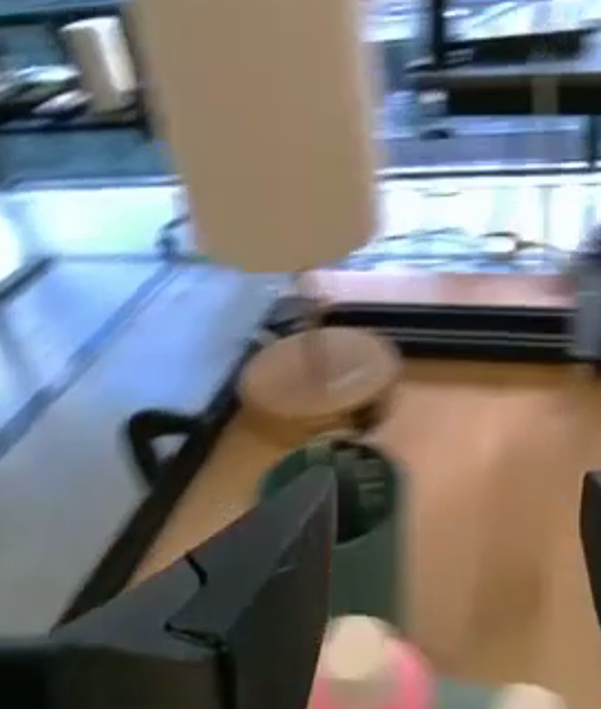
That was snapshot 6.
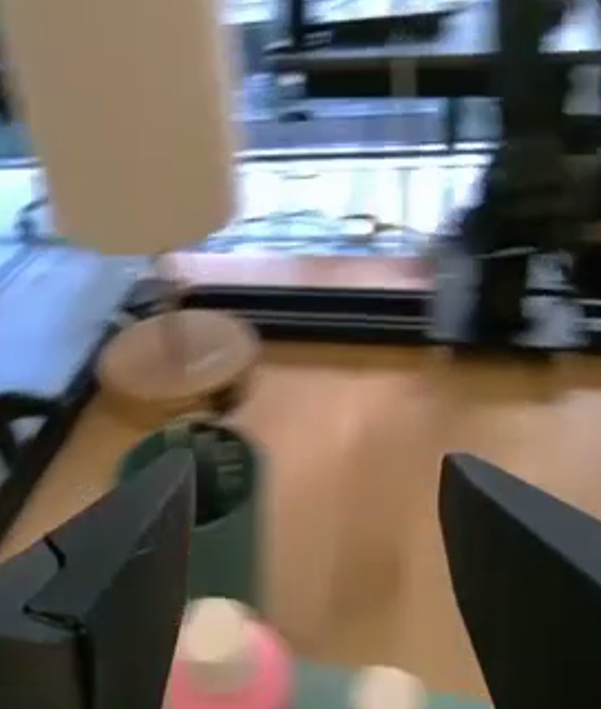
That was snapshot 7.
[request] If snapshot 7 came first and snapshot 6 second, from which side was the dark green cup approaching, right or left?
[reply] left
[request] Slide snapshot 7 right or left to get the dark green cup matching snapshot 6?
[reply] right
